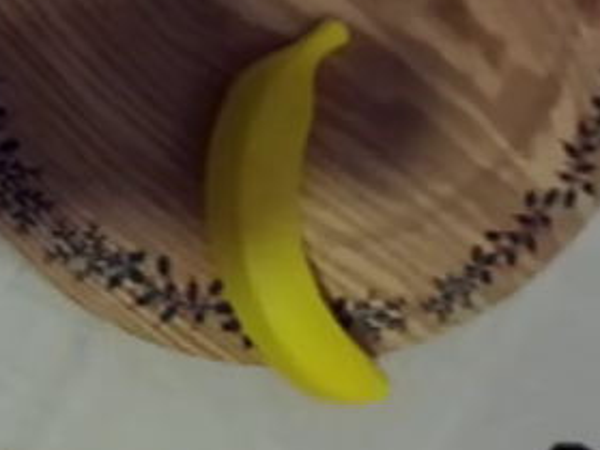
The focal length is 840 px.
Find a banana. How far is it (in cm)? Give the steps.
Position in the image: (308, 347)
Edge pixels: (269, 55), (307, 391)
Size in pixels = √((307 - 269)² + (391 - 55)²) = 338 px
True size ≈ 12.0 cm
Depth = focal length · true size / size in pixels = 840 · 12.0 / 338 = 29.8 cm
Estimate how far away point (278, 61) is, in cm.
27.6
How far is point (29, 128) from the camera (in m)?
0.27
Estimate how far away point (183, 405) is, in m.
0.34
